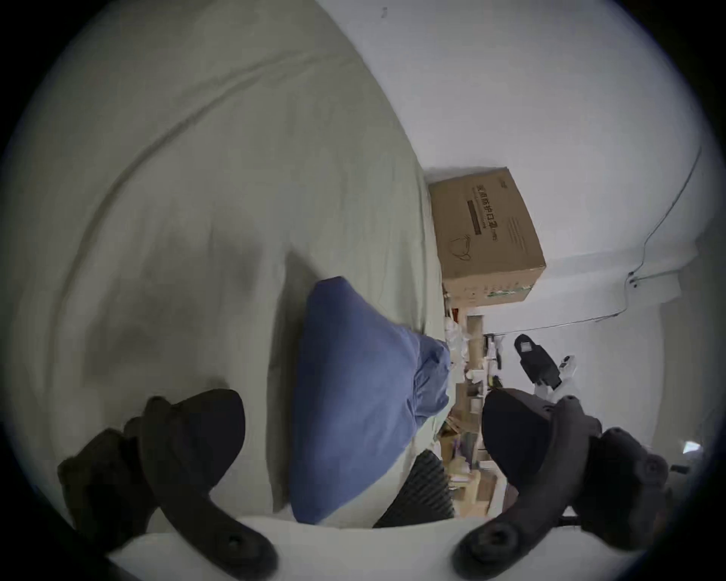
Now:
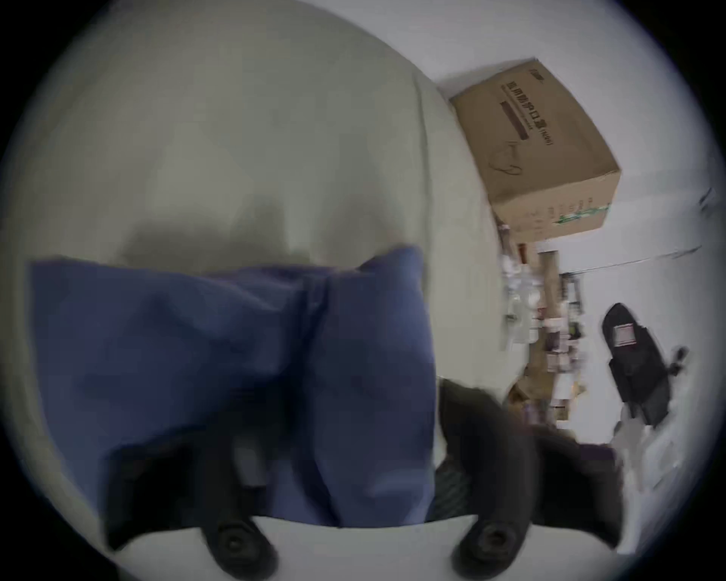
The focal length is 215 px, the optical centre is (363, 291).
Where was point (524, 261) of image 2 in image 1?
[457, 321]
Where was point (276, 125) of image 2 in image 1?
[388, 230]
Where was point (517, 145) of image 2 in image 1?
[471, 238]
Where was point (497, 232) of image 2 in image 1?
[444, 300]
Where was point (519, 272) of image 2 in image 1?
[456, 330]
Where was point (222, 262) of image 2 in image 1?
[383, 311]
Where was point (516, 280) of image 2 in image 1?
[453, 336]
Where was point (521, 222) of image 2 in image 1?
[461, 293]
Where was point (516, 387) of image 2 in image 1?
[445, 425]
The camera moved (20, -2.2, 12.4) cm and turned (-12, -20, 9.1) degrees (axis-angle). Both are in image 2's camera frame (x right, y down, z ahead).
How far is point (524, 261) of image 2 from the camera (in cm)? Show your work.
Match in image 1: (457, 321)
Lens distortion: too large to triangulate
Depth ≈ 91.2 cm
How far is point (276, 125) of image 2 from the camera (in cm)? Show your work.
Match in image 1: (388, 230)
Lens distortion: too large to triangulate
Depth ≈ 14.5 cm
